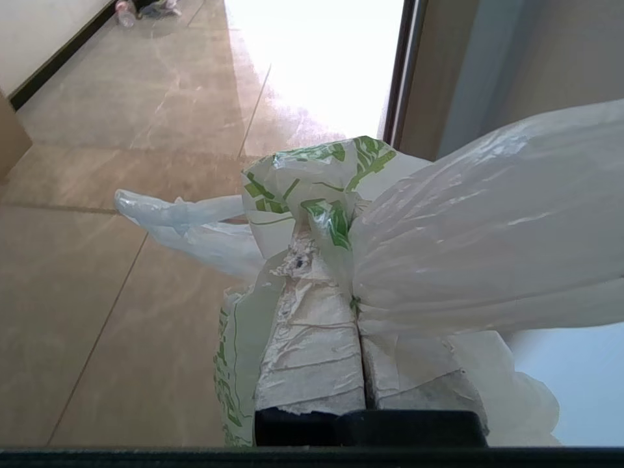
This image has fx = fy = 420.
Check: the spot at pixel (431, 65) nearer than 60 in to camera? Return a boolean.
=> True
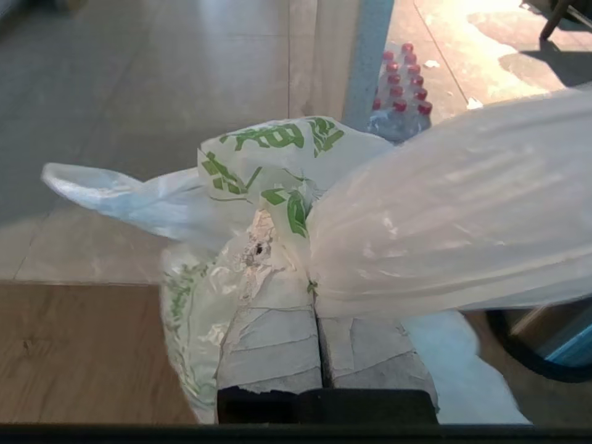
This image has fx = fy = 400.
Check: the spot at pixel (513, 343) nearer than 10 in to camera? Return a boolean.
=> False
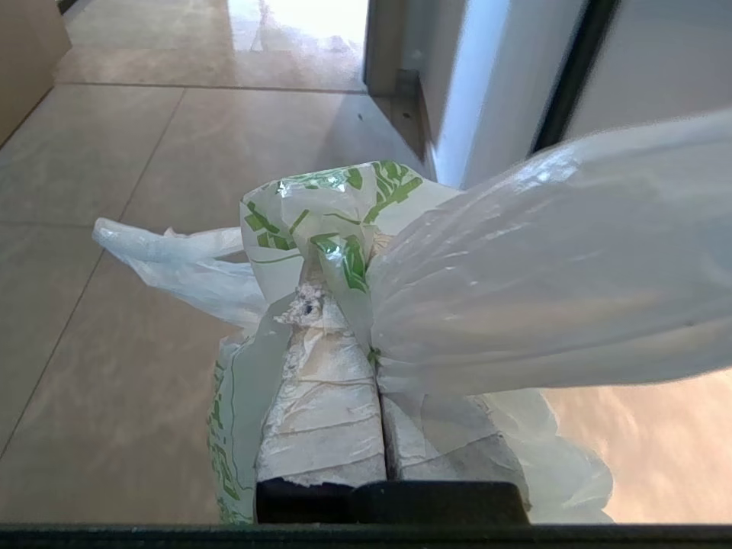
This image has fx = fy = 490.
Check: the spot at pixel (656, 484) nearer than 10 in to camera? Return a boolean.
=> False
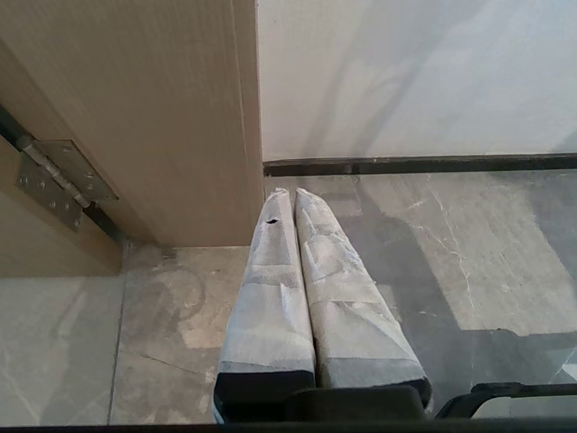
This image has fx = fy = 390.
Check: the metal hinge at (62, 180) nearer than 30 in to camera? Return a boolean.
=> True
